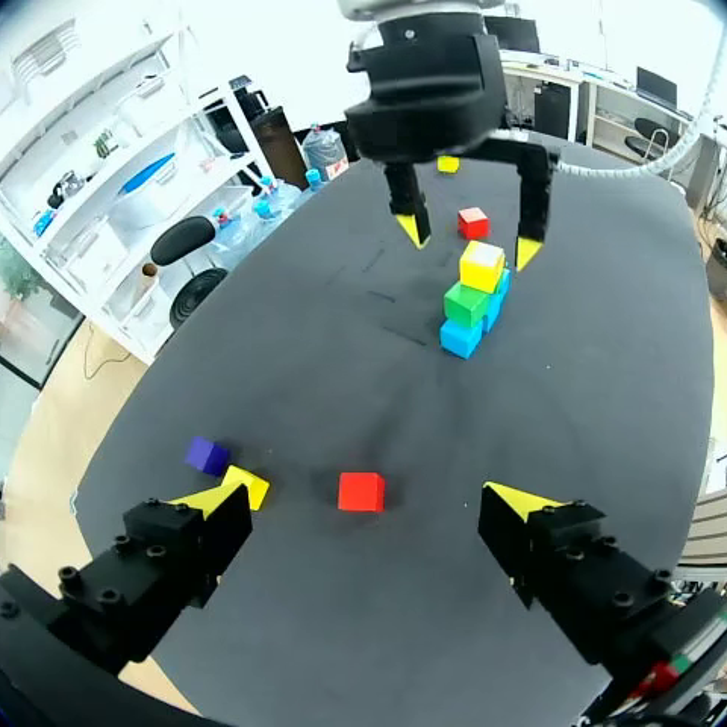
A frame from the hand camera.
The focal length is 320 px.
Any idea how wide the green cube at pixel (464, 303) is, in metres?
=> 0.037 m
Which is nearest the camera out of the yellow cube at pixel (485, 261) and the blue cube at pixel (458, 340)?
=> The yellow cube
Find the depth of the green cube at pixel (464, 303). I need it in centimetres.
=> 25.7 cm
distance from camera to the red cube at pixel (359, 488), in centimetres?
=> 23.4 cm
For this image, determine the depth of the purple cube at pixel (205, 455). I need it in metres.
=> 0.279 m
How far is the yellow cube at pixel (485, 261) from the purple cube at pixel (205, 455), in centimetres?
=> 31.0 cm
